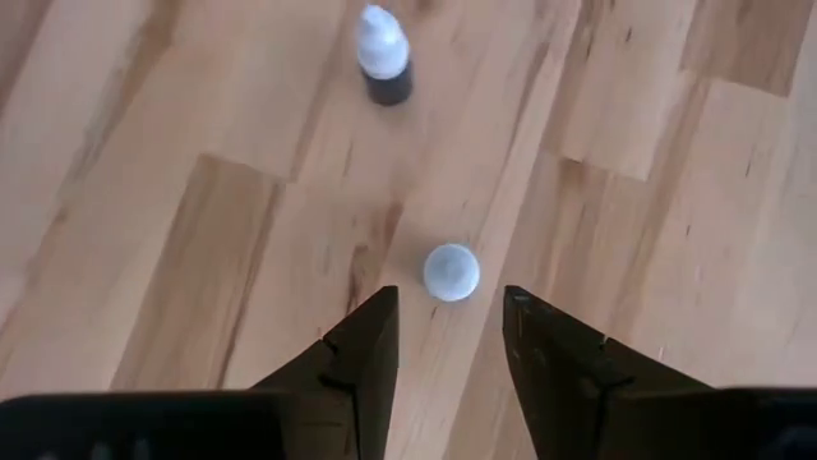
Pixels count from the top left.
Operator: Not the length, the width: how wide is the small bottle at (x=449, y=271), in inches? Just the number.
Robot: 0.7
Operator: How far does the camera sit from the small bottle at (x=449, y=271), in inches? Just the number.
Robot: 5.0
